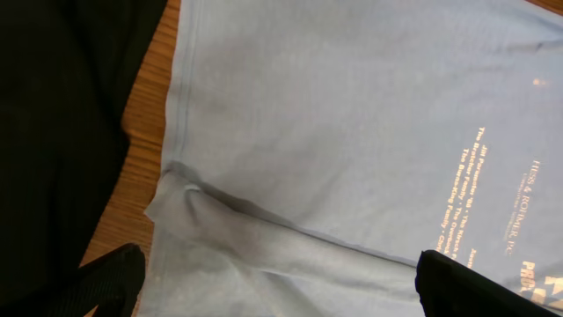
Q: In image terms, is the T-shirt at (x=362, y=152) left of the end effector?
A: Nope
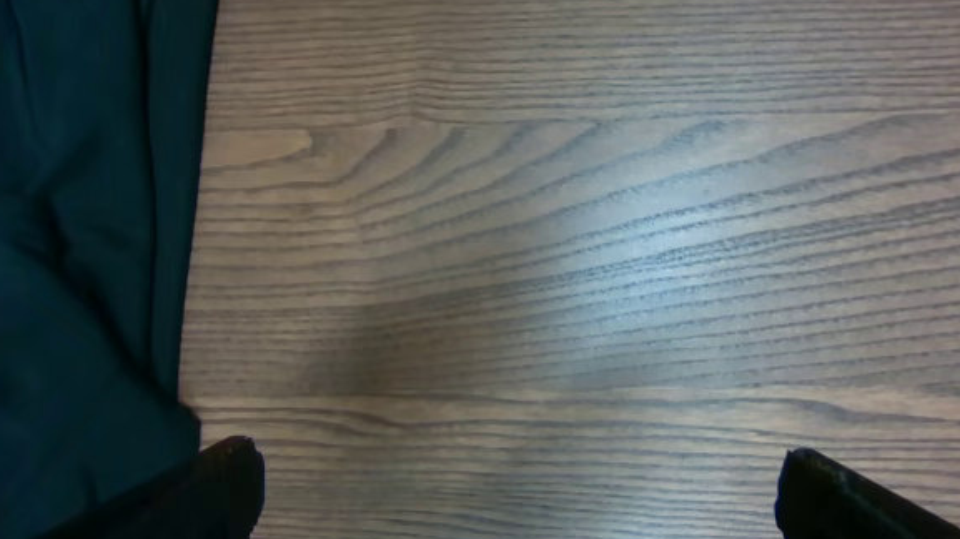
Q: In image terms, is the black garment at (x=98, y=37) left of the end effector?
A: Yep
